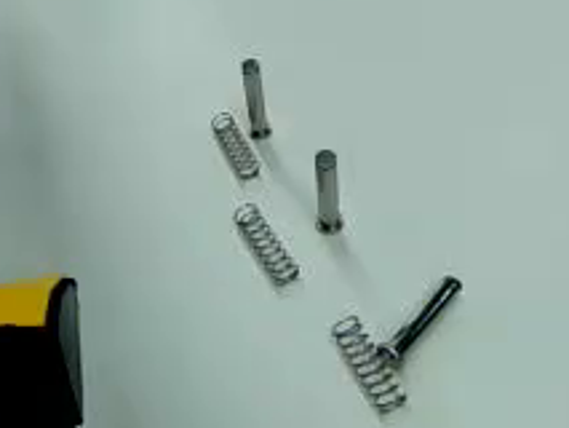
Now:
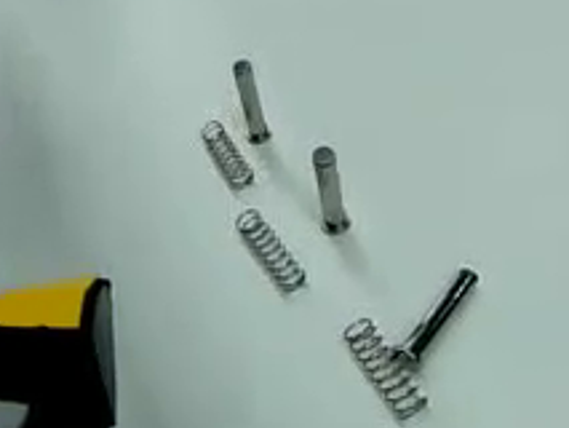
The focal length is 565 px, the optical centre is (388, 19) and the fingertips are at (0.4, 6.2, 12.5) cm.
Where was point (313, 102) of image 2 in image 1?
[315, 104]
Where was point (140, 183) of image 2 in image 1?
[140, 170]
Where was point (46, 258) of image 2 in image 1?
[41, 240]
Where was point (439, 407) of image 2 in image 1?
[418, 406]
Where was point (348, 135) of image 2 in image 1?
[347, 136]
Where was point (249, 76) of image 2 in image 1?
[256, 74]
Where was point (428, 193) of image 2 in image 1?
[420, 200]
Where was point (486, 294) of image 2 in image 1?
[468, 301]
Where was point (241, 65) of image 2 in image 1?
[249, 63]
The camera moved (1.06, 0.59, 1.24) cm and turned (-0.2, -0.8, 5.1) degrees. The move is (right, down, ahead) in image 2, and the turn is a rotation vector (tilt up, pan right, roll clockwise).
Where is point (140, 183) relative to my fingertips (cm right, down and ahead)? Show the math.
Match in image 1: (140, 170)
Lens distortion: too large to triangulate
Depth by eye ≈ 32.3 cm
Right of the camera ≈ -15.8 cm
Down from the camera ≈ 10.4 cm
Offset = (right, down, depth) - fingertips = (-15.8, 10.4, 32.3) - (0.4, 6.2, 12.5) = (-16.2, 4.2, 19.8) cm
Would the fingertips close on that exact spot? no
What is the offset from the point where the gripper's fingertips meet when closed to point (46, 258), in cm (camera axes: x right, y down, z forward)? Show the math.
Match in image 1: (41, 240)
Lens distortion: too large to triangulate
Depth by eye ≈ 26.9 cm
Right of the camera ≈ -20.3 cm
Down from the camera ≈ 14.2 cm
Offset = (right, down, depth) - fingertips = (-20.3, 14.2, 26.9) - (0.4, 6.2, 12.5) = (-20.7, 8.0, 14.4) cm
Would the fingertips close on that exact spot? no
